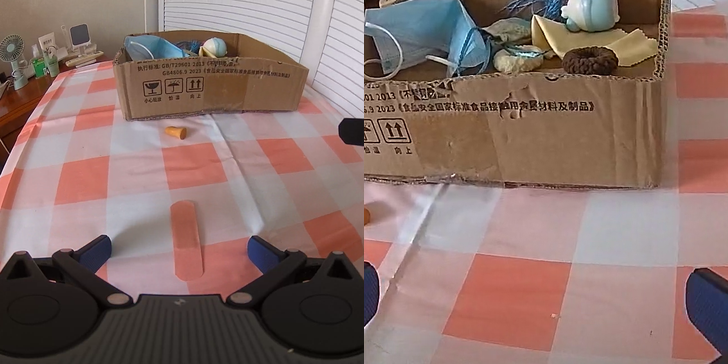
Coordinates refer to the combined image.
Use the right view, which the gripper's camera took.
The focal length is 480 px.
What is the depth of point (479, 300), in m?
0.241
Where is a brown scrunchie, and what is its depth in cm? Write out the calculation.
Location: (590, 59)
Edge pixels: (561, 61), (617, 61)
Size in pixels = 617 - 561 = 56 px
Real size ≈ 4.1 cm
Distance from the camera = focal length × real size / size in pixels = 480 × 4.1 / 56 = 35.1 cm
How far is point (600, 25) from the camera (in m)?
0.430
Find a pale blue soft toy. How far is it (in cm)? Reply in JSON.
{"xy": [592, 8], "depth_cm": 42.2}
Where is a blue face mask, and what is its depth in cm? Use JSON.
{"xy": [422, 36], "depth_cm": 41.0}
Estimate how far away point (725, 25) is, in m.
0.453
